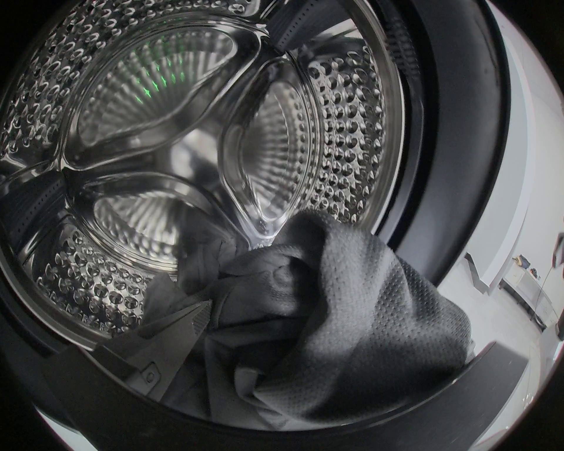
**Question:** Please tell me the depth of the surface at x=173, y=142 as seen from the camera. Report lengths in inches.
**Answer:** About 6.7 inches.

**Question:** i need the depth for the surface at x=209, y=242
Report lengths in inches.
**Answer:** Looks like 11.8 inches.

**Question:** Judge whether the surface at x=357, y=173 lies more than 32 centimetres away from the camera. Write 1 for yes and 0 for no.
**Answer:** 0

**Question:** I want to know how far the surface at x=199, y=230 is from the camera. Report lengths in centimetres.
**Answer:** 30.1 centimetres from the camera.

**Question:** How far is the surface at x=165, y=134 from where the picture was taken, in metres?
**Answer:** I'd estimate 0.161 metres.

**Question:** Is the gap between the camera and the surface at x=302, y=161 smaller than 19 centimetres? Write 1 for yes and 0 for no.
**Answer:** 0

